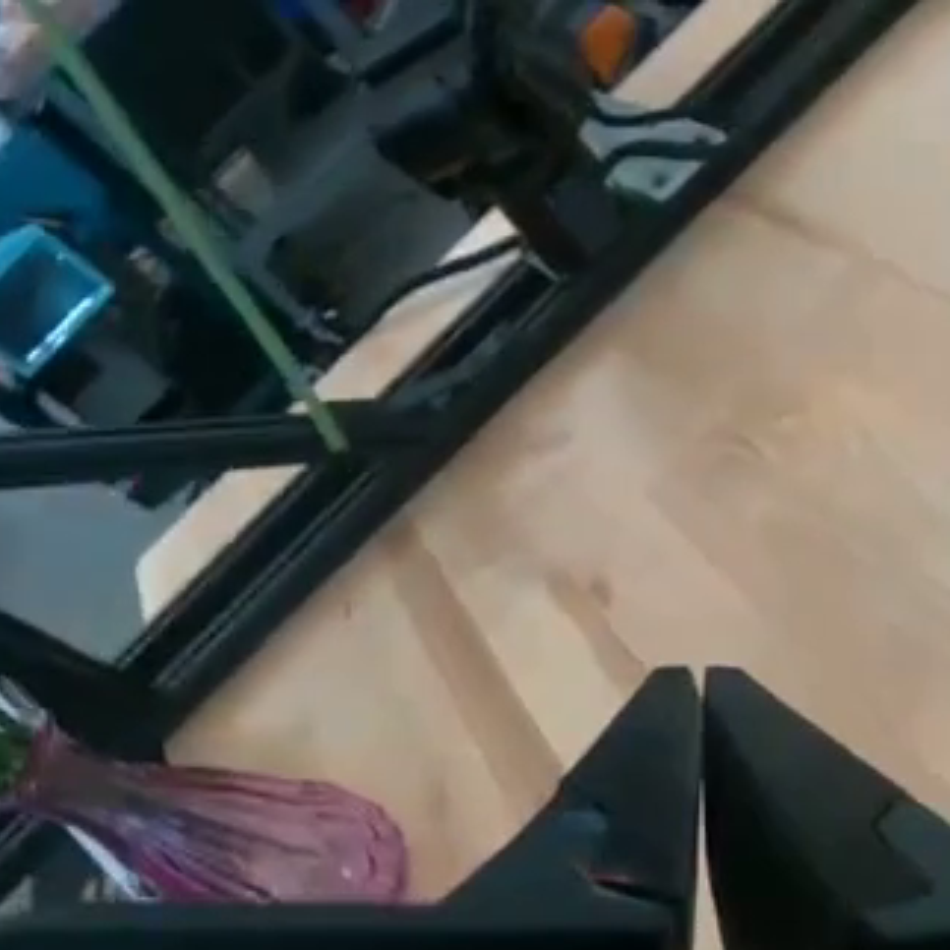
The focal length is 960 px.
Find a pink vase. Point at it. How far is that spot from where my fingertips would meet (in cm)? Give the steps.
Where the fingertips would meet: at (706, 698), depth ≈ 10.9 cm
Pink vase: at (213, 836), depth ≈ 32.0 cm
Ahead = object depth − fingertip depth = 32.0 − 10.9 = 21.1 cm
Right of the fingertips ≈ -14.5 cm
Down from the fingertips ≈ 8.3 cm
Distance = √(ahead² + right² + down²) = √(21.1² + (-14.5)² + 8.3²) = 26.9 cm
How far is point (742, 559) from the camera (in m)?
0.363
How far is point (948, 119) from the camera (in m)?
0.434
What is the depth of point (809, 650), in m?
0.326
